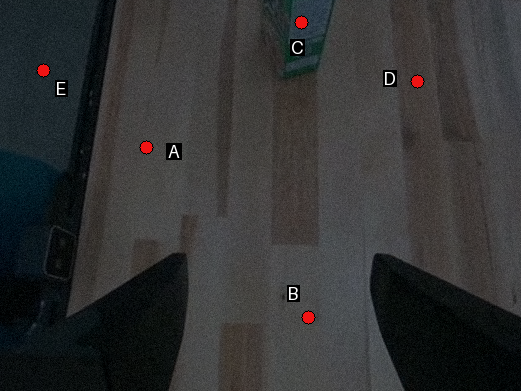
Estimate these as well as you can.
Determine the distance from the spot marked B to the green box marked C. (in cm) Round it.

Approximately 27cm

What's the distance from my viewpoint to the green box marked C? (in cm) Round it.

Approximately 36cm

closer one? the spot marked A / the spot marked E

The spot marked A

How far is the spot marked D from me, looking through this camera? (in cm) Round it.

Approximately 45cm

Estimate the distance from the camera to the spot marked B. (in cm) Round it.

Approximately 36cm

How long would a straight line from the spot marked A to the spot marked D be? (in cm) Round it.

Approximately 30cm

